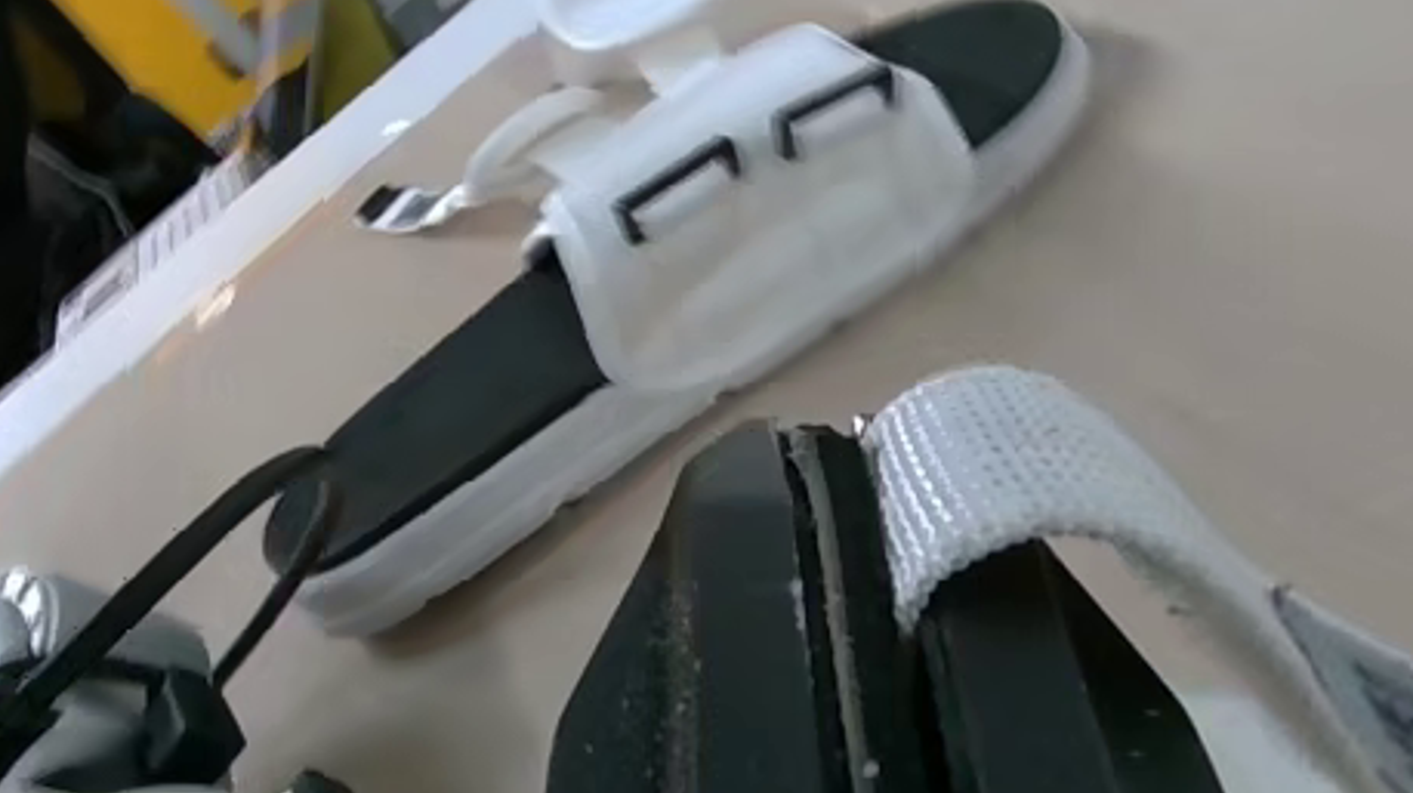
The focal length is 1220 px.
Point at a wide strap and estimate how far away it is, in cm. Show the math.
Position in the image: (785, 186)
Endpoints: (580, 316), (935, 92)
Size in pixels = sqrt((935 - 580)^2 + (316 - 92)^2) = 420 px
Actual size: about 9.0 cm
Distance from the camera = focal length * actual size / size in pixels = 1220 * 9.0 / 420 = 26.1 cm
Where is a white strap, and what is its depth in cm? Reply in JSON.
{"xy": [998, 458], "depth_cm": 7.2}
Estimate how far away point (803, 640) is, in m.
0.064
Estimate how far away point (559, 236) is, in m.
0.259
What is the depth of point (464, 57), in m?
0.594
